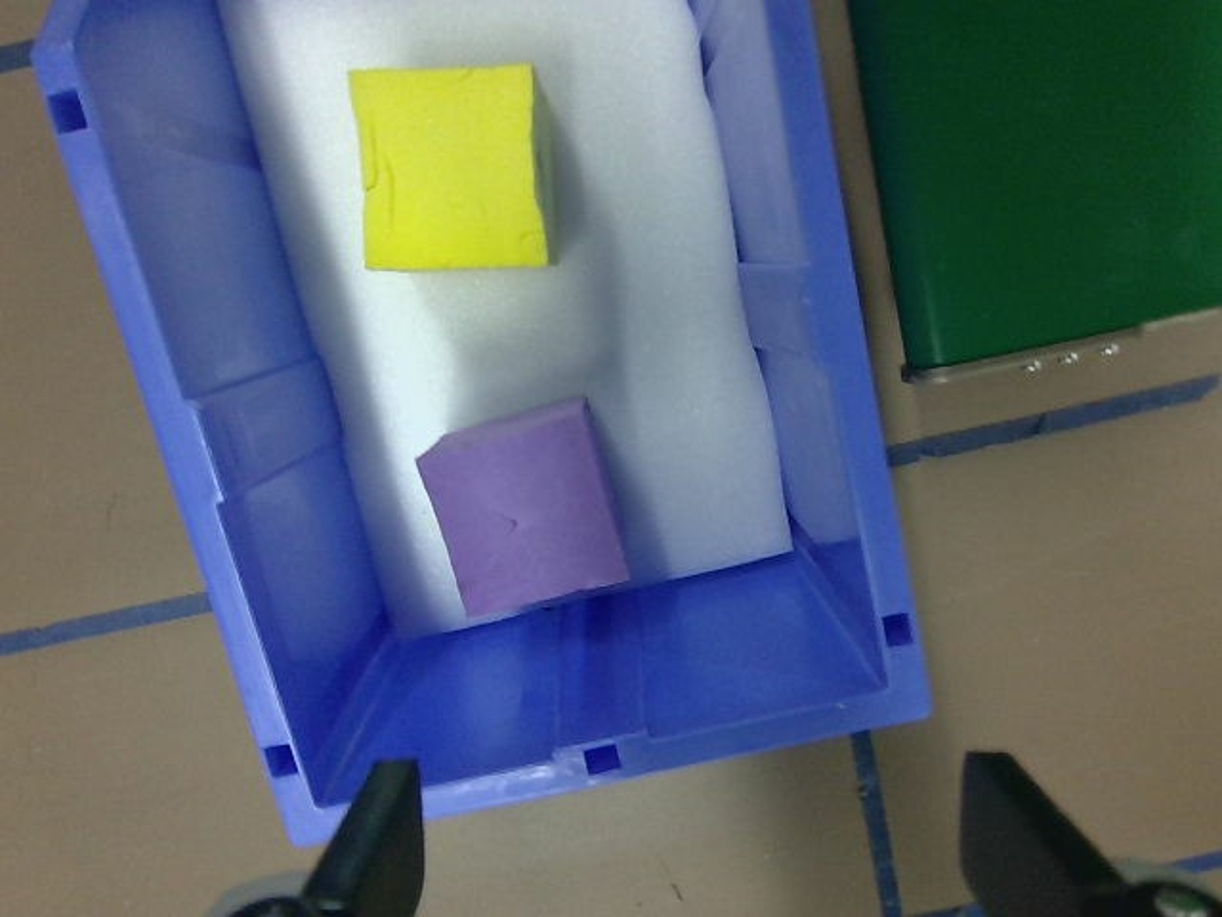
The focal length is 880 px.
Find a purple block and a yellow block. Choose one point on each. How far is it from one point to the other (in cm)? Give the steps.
Purple block: at (516, 486), depth ≈ 29.7 cm
Yellow block: at (451, 151), depth ≈ 27.7 cm
Offset across the image ≈ 10.7 cm
Depth offset = 29.7 - 27.7 = 2.0 cm
Distance = sqrt(offset across the image^2 + depth offset^2) = sqrt(10.7^2 + 2.0^2) = 10.9 cm
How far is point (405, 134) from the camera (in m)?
0.276
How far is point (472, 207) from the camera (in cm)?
28.0
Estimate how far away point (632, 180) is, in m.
0.337
